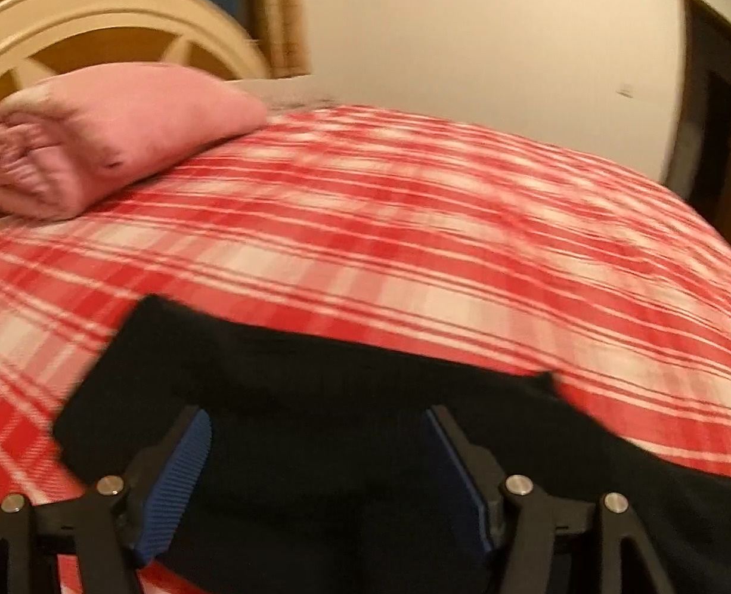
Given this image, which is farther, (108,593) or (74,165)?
(74,165)

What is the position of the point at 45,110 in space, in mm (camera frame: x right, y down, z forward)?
(-419, -271, 301)

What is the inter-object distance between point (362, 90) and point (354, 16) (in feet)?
1.386

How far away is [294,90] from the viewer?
3.503 ft

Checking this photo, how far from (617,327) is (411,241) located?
0.228 m

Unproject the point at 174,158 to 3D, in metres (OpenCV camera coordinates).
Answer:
(-0.299, -0.230, 0.499)

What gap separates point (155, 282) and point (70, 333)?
3.34 inches

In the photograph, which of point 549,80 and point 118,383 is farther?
point 549,80

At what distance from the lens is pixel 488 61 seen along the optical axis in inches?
61.48

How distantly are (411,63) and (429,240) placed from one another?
167.8 cm

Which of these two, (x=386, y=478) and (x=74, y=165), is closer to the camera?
(x=386, y=478)

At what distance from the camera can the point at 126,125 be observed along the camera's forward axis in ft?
1.202

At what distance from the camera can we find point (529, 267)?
1.168 ft

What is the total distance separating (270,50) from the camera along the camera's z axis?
140.7 centimetres

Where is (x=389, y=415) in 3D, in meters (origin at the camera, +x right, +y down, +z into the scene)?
(0.013, 0.058, 0.174)

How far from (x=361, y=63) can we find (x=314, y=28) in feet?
1.003

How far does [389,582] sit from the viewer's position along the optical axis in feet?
0.381

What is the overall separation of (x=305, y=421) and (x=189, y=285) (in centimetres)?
16.8

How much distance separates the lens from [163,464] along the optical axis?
0.237 ft

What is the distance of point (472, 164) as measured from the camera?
678mm

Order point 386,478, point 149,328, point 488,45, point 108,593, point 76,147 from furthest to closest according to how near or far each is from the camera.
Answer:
point 488,45, point 76,147, point 149,328, point 386,478, point 108,593

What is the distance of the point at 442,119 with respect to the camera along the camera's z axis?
1236 millimetres

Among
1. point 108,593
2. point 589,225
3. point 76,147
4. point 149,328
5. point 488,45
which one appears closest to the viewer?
point 108,593
